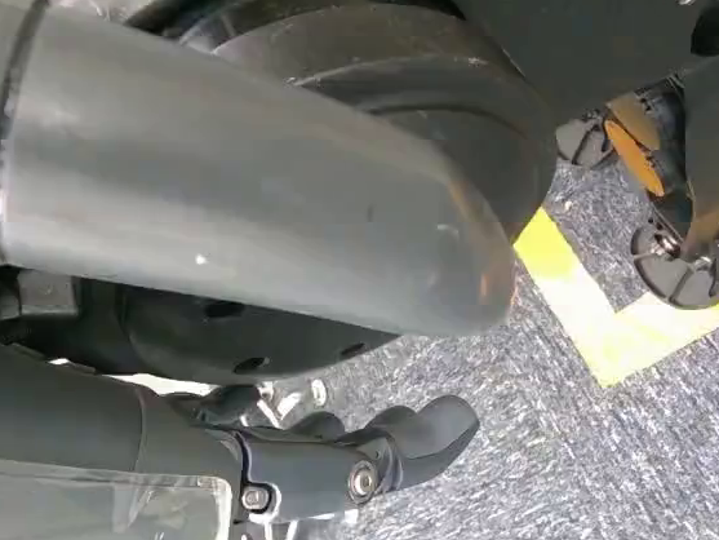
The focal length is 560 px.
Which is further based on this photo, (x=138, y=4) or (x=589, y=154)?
(x=589, y=154)

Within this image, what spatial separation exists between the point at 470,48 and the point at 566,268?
0.382m

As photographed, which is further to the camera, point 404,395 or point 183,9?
point 404,395

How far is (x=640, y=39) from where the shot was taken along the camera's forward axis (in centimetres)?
14.3

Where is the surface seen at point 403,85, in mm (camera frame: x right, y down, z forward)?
(6, -26, 80)

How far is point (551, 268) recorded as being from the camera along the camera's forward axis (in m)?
0.447

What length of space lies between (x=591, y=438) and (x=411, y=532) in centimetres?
22.8

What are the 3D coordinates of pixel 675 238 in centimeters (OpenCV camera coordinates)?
(17.5, -1.8, 32.4)

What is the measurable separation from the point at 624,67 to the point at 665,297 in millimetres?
266

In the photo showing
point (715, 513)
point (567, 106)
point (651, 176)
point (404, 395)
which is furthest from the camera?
point (404, 395)

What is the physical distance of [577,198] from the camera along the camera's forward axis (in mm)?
429

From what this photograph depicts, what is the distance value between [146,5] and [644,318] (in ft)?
1.273

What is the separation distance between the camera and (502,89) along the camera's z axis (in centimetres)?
8.9

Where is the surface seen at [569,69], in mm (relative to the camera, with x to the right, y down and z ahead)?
(51, -49, 141)

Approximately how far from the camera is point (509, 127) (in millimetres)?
95

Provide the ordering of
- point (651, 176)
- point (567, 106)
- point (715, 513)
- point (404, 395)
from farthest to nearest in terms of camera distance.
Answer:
point (404, 395)
point (715, 513)
point (651, 176)
point (567, 106)

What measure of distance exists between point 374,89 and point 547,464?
43.1 centimetres

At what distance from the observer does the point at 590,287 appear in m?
0.424

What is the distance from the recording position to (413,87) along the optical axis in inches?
3.18

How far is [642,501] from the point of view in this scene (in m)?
0.390

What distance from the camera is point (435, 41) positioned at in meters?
0.082

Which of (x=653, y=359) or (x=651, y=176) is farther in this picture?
(x=653, y=359)

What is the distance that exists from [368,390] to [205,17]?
559 millimetres
